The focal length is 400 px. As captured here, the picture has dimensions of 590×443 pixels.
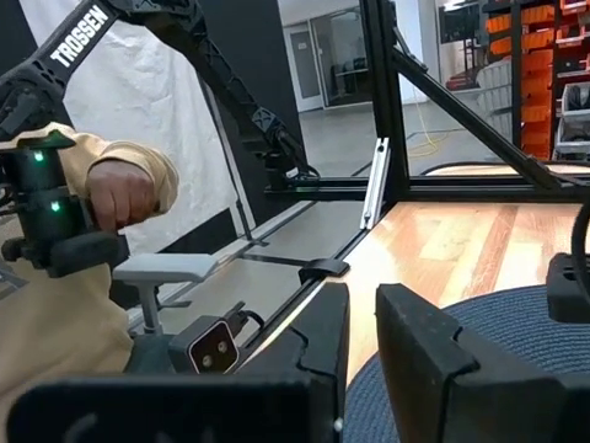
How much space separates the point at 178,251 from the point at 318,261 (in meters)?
2.099

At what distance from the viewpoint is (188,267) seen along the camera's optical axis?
910mm

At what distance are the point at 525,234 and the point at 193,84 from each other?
2.361 meters

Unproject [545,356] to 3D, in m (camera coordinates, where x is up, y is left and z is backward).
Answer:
(-0.101, -0.187, -0.281)

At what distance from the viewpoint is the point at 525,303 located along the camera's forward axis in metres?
0.336

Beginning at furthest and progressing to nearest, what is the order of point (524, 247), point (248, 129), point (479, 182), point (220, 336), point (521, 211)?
point (248, 129) → point (479, 182) → point (521, 211) → point (524, 247) → point (220, 336)

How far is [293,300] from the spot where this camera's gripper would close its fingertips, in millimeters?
341

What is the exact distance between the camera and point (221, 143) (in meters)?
2.653

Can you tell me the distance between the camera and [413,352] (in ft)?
0.228

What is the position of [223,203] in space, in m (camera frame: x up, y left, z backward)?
(0.120, 0.480, -2.722)

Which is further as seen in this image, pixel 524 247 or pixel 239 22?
pixel 239 22

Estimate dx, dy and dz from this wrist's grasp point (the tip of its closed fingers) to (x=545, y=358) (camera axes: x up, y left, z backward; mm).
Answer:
(-83, -167, -171)

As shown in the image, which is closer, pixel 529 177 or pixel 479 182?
pixel 529 177

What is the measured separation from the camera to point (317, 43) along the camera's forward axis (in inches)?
167.21

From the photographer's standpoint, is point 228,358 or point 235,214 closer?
point 228,358

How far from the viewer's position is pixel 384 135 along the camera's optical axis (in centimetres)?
60.8

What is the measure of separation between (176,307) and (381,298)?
2220 mm

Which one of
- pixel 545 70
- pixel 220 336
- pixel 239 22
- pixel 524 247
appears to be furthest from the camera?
pixel 239 22

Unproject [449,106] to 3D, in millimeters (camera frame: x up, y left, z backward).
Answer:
(163, -219, -546)

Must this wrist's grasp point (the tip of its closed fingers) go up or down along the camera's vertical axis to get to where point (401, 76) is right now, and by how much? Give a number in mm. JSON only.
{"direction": "up", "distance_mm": 235}

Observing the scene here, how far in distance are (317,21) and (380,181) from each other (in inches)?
161.18

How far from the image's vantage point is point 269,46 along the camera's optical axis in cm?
298.8

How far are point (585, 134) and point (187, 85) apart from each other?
224.1cm

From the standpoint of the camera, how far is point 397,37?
546 millimetres

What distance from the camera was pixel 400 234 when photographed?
537 mm

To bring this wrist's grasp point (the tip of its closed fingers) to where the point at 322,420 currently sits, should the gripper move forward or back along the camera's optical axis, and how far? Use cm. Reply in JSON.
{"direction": "back", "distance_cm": 6.2}

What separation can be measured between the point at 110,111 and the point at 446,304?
2.121m
